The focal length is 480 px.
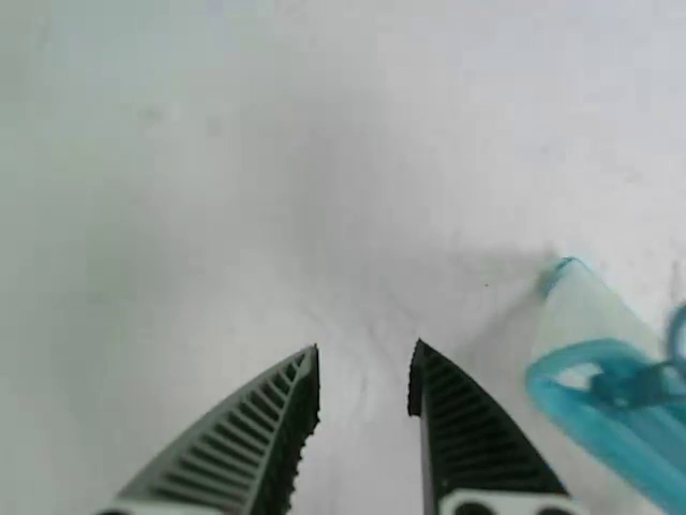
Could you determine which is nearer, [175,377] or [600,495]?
[600,495]

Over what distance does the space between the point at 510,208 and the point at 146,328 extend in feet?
0.857

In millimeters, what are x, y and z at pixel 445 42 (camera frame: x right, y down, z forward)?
(71, -150, 336)

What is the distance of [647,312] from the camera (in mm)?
288

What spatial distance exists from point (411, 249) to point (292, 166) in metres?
0.103

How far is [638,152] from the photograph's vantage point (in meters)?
0.302

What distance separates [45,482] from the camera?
0.339 m

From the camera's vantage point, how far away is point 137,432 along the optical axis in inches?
13.06

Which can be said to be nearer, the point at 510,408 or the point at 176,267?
the point at 510,408

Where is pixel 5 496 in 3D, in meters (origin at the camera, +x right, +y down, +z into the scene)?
(-0.241, 0.169, 0.342)

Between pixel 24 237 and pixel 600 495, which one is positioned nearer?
pixel 600 495

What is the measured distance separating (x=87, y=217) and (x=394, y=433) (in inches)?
10.75

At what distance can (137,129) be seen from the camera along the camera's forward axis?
370mm

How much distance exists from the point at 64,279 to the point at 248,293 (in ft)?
0.474

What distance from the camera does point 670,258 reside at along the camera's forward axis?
0.950ft

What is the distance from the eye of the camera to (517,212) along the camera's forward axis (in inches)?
12.19

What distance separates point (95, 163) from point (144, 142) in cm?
4.2

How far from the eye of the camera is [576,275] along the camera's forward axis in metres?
0.295

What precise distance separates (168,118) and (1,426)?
257mm

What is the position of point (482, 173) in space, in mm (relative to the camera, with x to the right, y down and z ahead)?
(92, -56, 318)

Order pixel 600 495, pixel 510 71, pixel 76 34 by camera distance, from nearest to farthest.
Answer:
pixel 600 495, pixel 510 71, pixel 76 34

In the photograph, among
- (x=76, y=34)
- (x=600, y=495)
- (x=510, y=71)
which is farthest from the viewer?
(x=76, y=34)

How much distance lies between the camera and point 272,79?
0.356m
